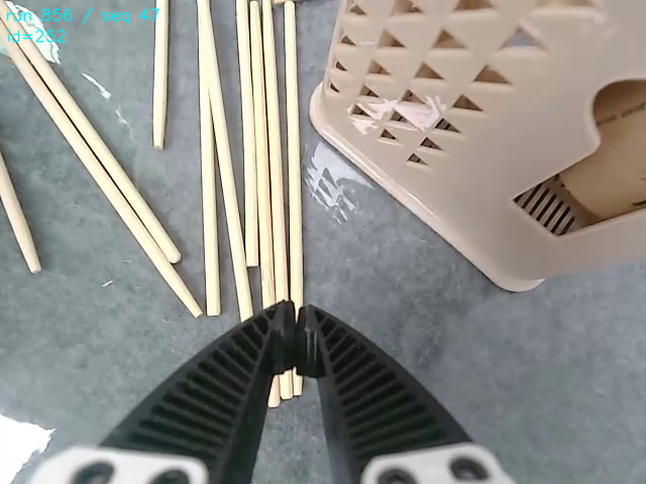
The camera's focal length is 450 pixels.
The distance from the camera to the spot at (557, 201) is 170 mm.
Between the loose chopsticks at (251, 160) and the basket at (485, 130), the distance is 109 mm.
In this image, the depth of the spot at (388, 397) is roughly 93 mm.
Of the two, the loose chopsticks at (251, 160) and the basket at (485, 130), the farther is the loose chopsticks.
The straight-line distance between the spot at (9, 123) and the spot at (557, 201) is 234 mm.
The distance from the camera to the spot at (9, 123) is 204 mm.
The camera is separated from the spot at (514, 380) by 216 mm.
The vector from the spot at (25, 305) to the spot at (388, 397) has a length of 168 mm.
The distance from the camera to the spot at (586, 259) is 168 mm.
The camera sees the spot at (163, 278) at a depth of 200 mm.
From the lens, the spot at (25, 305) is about 189 mm away.
